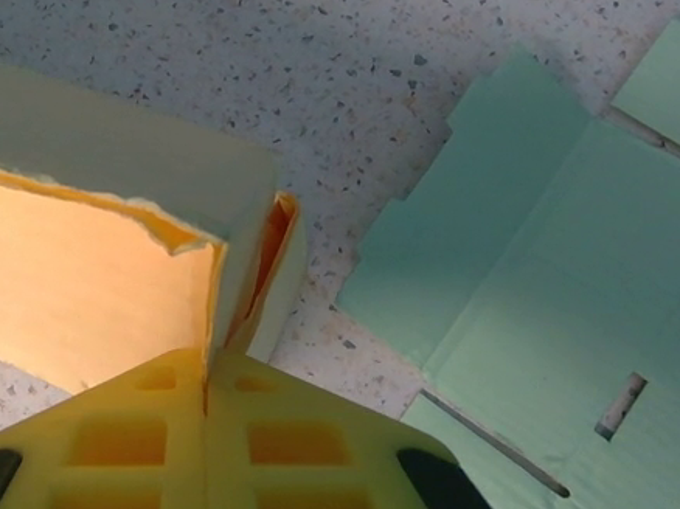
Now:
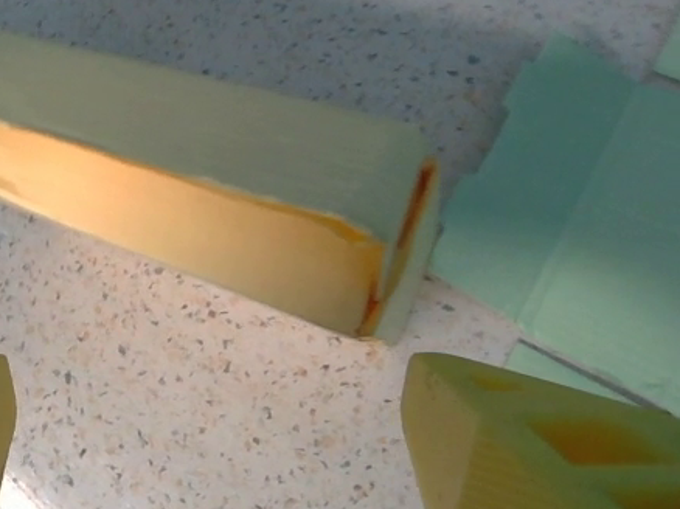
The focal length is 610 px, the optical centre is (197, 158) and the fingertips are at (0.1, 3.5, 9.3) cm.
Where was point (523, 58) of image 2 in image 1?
[476, 68]
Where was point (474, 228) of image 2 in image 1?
[392, 260]
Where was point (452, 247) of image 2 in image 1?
[364, 279]
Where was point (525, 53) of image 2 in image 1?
[478, 62]
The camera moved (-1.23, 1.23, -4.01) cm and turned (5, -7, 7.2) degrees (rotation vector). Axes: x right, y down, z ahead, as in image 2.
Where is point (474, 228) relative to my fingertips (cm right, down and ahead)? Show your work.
In image 1: (392, 260)
Lens distortion: small
Corrected for the turn = (392, 260) rotated by (-5, 7, -7.2) degrees = (498, 290)
Disparity in y = 290 − 228 = 62 px
Pixels from centre = 290 − 158 = 132 px
Depth = (focal length × move down − pixels from centre × move ahead) ÷ disparity = (610 × 1.23 − 132 × (-4.01)) ÷ 62 = (750.3 − (-529.32)) ÷ 62 = 1279.62 ÷ 62 = 20.6 cm
Right of the camera = (x − centre x) × depth ÷ focal length = (474 − 197) × 20.6 ÷ 610 = 9.4 cm
Down from the camera = (y − centre y) × depth ÷ focal length = (228 − 158) × 20.6 ÷ 610 = 2.4 cm
From the fingertips = (right, down, depth) − fingertips = (9.4, 2.4, 20.6) − (0.1, 3.5, 9.3) = (9.3, -1.1, 11.3) cm
Would the fingertips close on that exact spot? no
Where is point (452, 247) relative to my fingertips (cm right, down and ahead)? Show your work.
In image 1: (364, 279)
Lens distortion: small
Corrected for the turn = (364, 279) rotated by (-5, 7, -7.2) degrees = (470, 314)
Disparity in y = 314 − 247 = 67 px
Pixels from centre = 314 − 158 = 156 px
Depth = (focal length × move down − pixels from centre × move ahead) ÷ disparity = (610 × 1.23 − 156 × (-4.01)) ÷ 67 = (750.3 − (-625.56)) ÷ 67 = 1375.86 ÷ 67 = 20.5 cm
Right of the camera = (x − centre x) × depth ÷ focal length = (452 − 197) × 20.5 ÷ 610 = 8.6 cm
Down from the camera = (y − centre y) × depth ÷ focal length = (247 − 158) × 20.5 ÷ 610 = 3.0 cm
From the fingertips = (right, down, depth) − fingertips = (8.6, 3.0, 20.5) − (0.1, 3.5, 9.3) = (8.5, -0.5, 11.2) cm
Would the fingertips close on that exact spot? no
